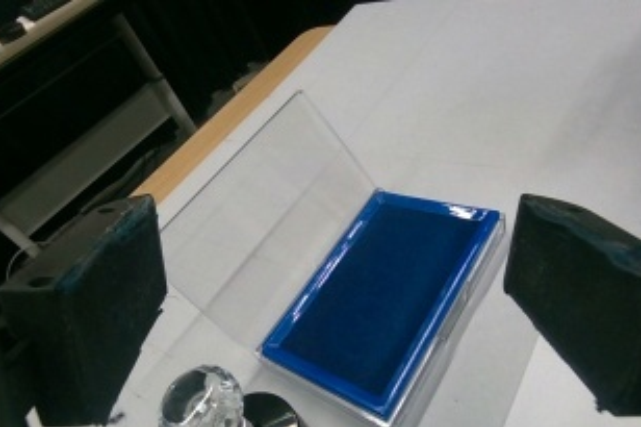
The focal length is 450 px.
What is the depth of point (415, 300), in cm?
23.7
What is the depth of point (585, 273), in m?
0.081
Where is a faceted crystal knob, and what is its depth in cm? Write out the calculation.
Position in the image: (202, 423)
Edges: (162, 407), (243, 412)
Apparent size = sqrt((243 - 162)^2 + (412 - 407)^2) = 81 px
Actual size: about 3.2 cm
Distance from the camera = focal length * actual size / apparent size = 450 * 3.2 / 81 = 17.8 cm
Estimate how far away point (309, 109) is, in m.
0.278
